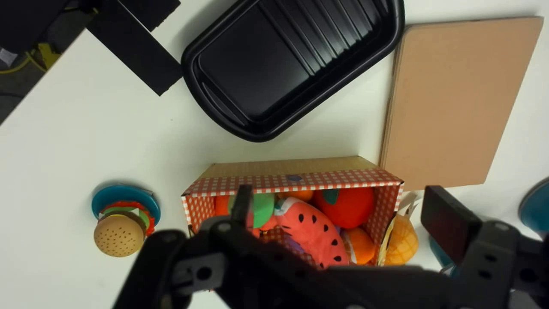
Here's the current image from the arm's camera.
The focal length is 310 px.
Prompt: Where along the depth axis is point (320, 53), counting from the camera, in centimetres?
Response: About 39.3 cm from the camera.

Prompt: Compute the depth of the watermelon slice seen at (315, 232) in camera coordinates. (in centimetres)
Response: Close to 40.2 cm.

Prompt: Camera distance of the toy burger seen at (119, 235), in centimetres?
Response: 43.8 cm, roughly.

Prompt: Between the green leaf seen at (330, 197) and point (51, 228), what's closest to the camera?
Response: Should be the green leaf seen at (330, 197).

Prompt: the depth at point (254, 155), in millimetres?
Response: Somewhere near 461 mm.

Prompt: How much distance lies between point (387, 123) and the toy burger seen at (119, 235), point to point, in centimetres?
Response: 40.7 cm or so.

